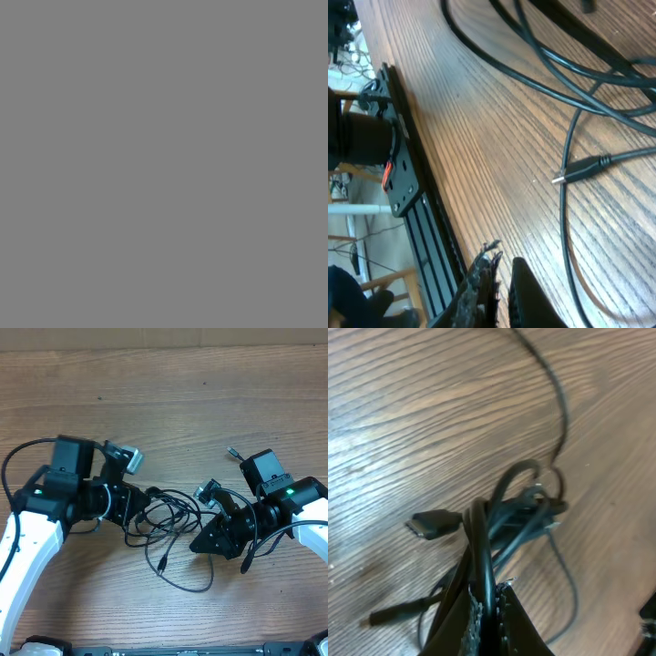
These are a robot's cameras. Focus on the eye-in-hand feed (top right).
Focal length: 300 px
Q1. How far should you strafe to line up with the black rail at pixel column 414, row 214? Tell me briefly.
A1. 11.3 centimeters to the left.

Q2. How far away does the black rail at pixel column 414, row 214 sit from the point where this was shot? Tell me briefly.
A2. Roughly 35.6 centimeters.

